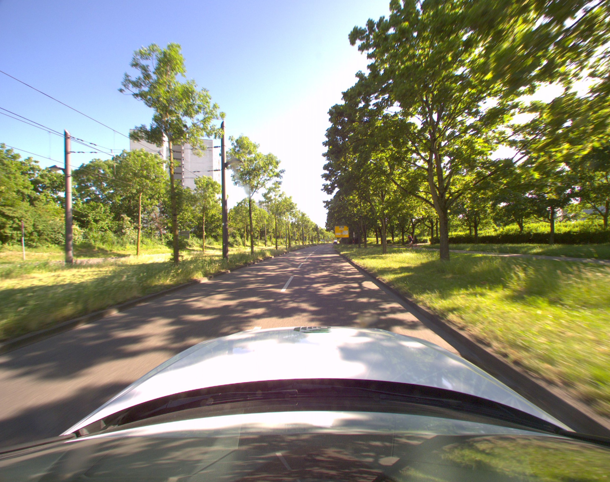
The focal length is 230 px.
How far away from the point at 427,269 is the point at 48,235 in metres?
34.0

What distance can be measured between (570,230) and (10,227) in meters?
55.3

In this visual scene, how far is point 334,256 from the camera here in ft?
72.2

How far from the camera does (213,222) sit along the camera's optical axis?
52359 mm

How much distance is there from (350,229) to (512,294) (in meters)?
57.2

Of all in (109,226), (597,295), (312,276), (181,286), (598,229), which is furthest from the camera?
(109,226)

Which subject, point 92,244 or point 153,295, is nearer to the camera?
point 153,295

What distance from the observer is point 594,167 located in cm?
1700

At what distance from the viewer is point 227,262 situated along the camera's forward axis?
1238 cm

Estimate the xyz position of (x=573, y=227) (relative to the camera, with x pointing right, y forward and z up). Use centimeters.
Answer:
(2936, 2533, 137)

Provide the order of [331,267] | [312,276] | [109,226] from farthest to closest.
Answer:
[109,226] > [331,267] > [312,276]

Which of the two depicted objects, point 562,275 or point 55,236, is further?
point 55,236

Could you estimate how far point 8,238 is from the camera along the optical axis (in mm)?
20414

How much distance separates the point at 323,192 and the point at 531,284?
17.8 meters

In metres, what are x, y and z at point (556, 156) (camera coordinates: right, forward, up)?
(5.94, 5.48, 1.98)

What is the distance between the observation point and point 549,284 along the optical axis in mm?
5168

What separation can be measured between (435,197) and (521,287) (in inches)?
238

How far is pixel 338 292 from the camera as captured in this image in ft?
22.4

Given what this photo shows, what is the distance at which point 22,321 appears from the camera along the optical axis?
12.0 feet

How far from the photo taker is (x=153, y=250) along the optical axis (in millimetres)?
34725

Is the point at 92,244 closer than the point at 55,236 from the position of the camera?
No

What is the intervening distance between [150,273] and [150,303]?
219 centimetres

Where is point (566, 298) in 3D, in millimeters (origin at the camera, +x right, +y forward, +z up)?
(5006, 4445, -1133)
